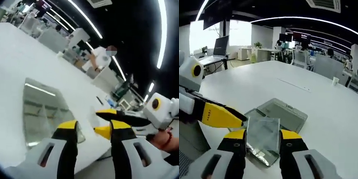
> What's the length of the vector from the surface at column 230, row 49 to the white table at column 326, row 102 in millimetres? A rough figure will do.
5139 mm
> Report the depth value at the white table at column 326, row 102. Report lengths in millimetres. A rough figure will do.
435 mm
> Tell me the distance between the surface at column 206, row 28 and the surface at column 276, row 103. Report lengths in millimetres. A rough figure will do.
1147 mm
